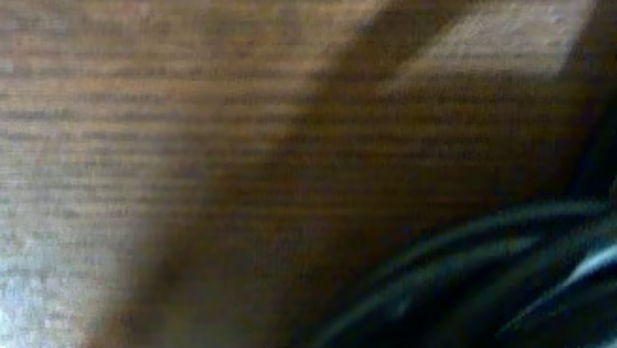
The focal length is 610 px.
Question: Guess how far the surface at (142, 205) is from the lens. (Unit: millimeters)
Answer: about 85 millimeters

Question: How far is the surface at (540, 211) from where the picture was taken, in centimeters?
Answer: about 8.2 centimeters

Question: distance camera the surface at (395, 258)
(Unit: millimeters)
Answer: about 85 millimeters

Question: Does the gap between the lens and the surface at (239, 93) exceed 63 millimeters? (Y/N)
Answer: Y

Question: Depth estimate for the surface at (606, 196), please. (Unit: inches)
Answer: about 3.3 inches

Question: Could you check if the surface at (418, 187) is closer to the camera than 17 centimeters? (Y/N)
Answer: Y

